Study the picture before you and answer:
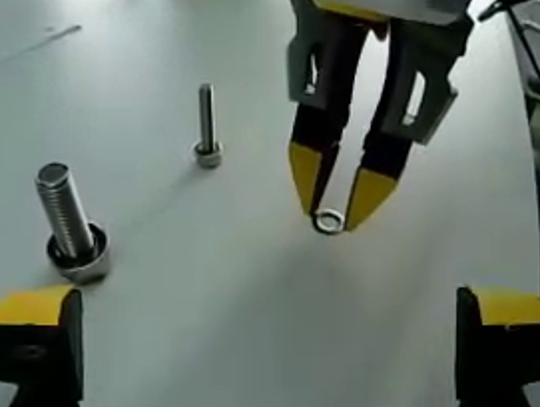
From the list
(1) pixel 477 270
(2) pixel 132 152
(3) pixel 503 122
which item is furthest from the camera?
(3) pixel 503 122

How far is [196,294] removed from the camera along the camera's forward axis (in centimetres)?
21.7

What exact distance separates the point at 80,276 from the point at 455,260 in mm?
215

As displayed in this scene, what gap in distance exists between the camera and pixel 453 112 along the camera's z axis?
0.375 metres

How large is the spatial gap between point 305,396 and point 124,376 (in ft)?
0.269

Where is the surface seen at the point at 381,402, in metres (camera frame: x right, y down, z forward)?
(0.051, 0.094, 0.176)

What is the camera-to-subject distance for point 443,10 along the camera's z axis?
120 mm

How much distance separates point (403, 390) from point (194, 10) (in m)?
0.568

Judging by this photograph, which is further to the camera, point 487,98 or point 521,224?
point 487,98

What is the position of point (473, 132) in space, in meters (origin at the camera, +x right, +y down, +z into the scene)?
(0.186, -0.057, 0.350)

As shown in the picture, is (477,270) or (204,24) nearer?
(477,270)

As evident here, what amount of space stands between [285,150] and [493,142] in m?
0.191

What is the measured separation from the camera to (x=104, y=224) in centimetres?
24.7

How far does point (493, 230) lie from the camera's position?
0.849 feet

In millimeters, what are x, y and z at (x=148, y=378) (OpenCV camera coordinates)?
(-54, 83, 179)

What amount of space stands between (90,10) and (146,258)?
51.2 cm

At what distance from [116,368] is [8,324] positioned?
0.355ft

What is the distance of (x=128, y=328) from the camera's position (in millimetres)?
198

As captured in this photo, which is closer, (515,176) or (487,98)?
(515,176)

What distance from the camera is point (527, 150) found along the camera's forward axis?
1.088ft

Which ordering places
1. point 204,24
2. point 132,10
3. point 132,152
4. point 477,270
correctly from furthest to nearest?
point 132,10 → point 204,24 → point 132,152 → point 477,270

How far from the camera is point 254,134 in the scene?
0.330m

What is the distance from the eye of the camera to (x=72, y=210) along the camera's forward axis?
0.190m
